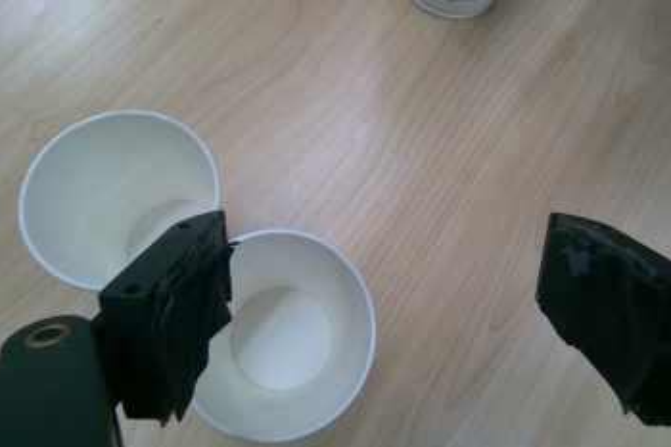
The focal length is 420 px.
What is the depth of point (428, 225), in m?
0.247
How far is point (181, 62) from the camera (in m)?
0.265
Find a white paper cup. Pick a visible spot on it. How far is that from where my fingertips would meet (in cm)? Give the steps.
Where the fingertips would meet: pixel (380, 237), depth ~ 11.2 cm
White paper cup: pixel (121, 177), depth ~ 19.5 cm
Ahead = object depth - fingertip depth = 19.5 - 11.2 = 8.3 cm
Right of the fingertips ~ -11.4 cm
Down from the fingertips ~ -2.7 cm
Distance = sqrt(ahead**2 + right**2 + down**2) = sqrt(8.3**2 + (-11.4)**2 + (-2.7)**2) = 14.4 cm
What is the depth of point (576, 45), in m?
0.298
